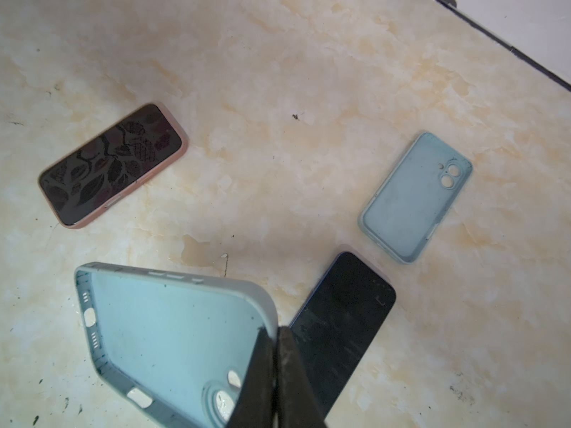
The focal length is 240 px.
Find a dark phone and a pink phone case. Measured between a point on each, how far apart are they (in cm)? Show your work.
Dark phone: at (339, 318), depth ~ 24.1 cm
Pink phone case: at (54, 171), depth ~ 26.0 cm
Difference across the image ~ 33.5 cm
Depth difference = 26.0 - 24.1 = 1.9 cm
Total distance = sqrt(difference across the image**2 + depth difference**2) = sqrt(33.5**2 + 1.9**2) = 33.6 cm
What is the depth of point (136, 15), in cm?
32.8
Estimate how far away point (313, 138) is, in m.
0.30
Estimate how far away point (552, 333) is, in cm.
25.8
